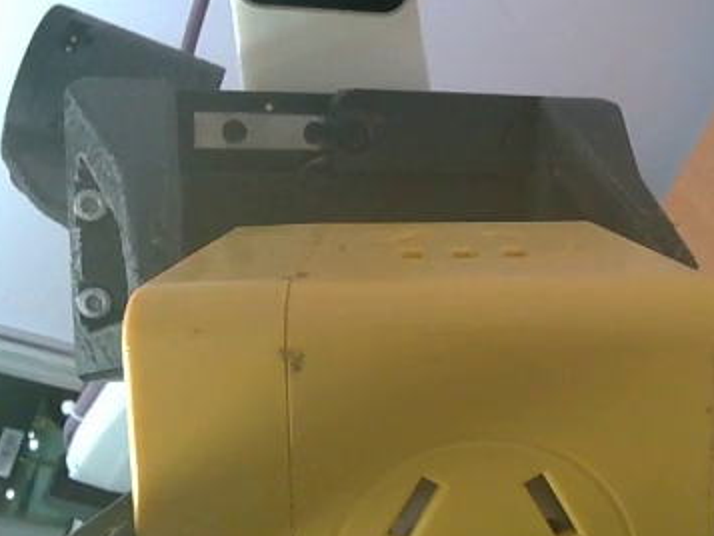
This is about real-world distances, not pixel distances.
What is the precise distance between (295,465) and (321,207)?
123mm

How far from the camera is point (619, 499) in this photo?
0.249 ft

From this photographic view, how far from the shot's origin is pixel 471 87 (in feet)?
2.22

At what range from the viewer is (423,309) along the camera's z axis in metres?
0.07

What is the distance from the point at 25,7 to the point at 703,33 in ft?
1.84

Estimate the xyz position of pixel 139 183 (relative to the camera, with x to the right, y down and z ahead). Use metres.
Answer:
(-0.036, -0.014, 0.134)

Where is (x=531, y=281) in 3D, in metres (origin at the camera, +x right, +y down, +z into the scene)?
(0.017, 0.001, 0.077)

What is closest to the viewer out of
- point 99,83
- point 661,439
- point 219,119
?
point 661,439

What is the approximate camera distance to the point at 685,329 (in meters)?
0.07

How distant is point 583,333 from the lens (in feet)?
0.24

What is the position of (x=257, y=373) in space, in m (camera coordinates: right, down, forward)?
(-0.009, 0.010, 0.075)

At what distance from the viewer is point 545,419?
0.246 ft

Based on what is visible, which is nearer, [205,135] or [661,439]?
[661,439]

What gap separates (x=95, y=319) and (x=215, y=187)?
0.04 metres

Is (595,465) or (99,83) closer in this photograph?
(595,465)

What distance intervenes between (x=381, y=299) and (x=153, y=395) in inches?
0.91

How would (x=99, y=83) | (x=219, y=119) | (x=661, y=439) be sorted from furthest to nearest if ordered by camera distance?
1. (x=219, y=119)
2. (x=99, y=83)
3. (x=661, y=439)

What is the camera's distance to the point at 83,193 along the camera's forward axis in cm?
17.2

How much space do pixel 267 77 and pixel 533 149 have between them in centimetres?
6.7

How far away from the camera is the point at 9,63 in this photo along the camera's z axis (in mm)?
659

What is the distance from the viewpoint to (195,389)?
0.08 meters

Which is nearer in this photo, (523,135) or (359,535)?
(359,535)

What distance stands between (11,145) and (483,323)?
0.723 ft
